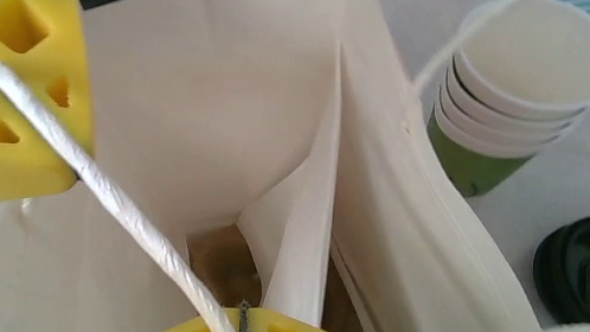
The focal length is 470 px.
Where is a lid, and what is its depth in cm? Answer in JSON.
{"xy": [578, 259], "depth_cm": 33.8}
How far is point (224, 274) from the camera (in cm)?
36.9
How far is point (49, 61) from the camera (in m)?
0.091
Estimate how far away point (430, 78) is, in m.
0.448
